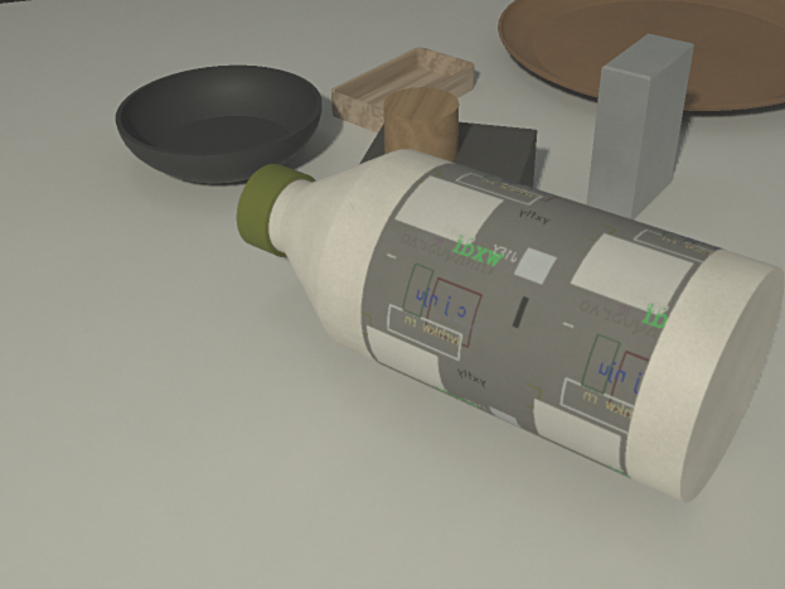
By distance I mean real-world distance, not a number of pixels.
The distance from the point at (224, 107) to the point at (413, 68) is 10.6 cm.
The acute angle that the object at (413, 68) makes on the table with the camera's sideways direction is 50°.
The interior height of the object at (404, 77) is 1.1 cm.
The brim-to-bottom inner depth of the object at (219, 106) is 1.9 cm.
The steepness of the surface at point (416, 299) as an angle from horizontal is 66°.
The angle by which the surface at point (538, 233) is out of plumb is 74°.
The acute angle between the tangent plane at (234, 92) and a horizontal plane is 54°.
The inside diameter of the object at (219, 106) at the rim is 8.5 cm.
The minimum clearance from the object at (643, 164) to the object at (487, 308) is 7.7 cm.
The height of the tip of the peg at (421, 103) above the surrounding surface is 2.1 cm.
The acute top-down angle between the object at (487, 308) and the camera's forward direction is 53°.
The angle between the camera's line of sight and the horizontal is 36°.
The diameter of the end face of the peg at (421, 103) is 2.9 cm.
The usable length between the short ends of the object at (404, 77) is 6.6 cm.
